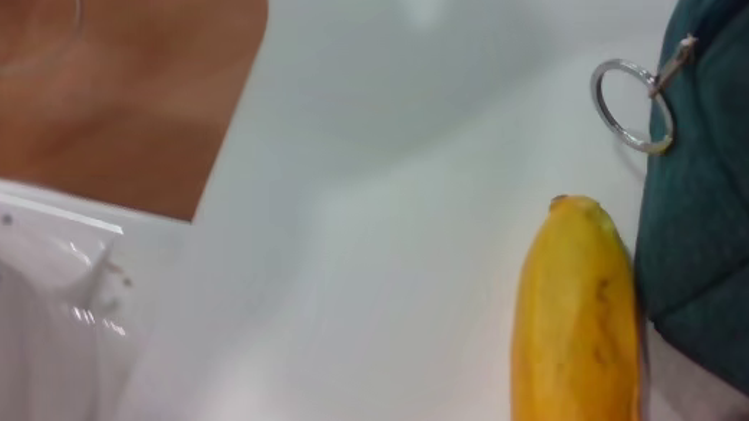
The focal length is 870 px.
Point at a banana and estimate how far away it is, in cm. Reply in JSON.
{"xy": [577, 358], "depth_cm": 25.7}
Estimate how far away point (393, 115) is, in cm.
32.3
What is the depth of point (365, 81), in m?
0.33
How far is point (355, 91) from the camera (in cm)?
32.6
